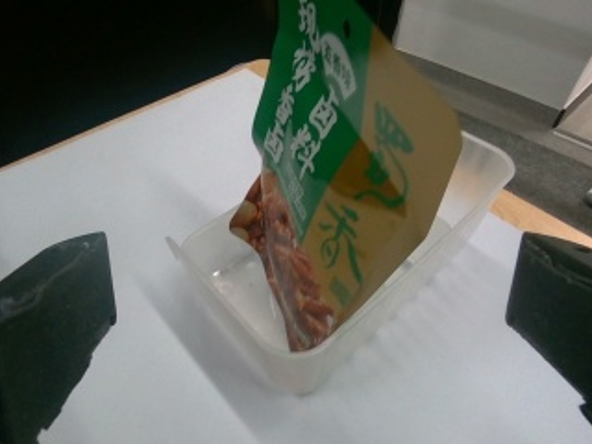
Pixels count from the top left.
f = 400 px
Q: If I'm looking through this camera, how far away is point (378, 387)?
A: 11.1in
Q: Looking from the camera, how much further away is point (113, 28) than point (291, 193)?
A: 33.2in
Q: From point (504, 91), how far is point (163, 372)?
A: 67.2in
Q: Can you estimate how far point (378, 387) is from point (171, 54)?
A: 49.4in
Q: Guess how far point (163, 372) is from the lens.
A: 11.3in
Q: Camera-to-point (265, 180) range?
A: 11.1in
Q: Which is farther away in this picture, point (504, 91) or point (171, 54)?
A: point (504, 91)
